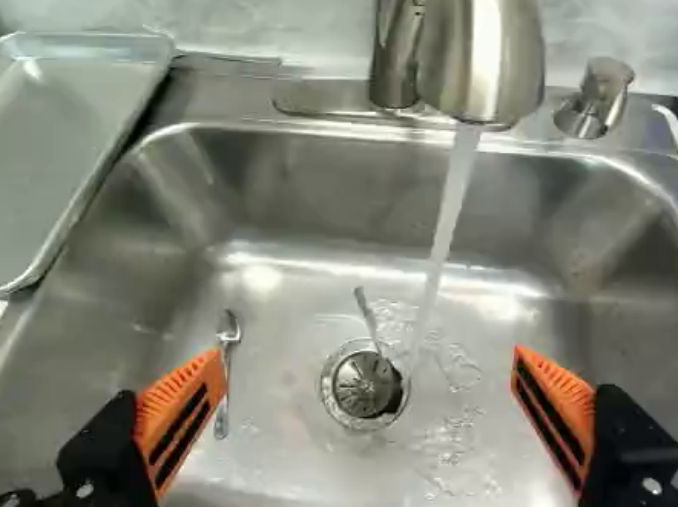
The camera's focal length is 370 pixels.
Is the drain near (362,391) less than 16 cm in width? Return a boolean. True
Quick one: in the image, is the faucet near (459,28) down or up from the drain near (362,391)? Up.
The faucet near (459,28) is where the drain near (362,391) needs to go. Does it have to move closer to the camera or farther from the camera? Closer.
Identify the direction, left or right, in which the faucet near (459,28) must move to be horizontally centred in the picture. Left.
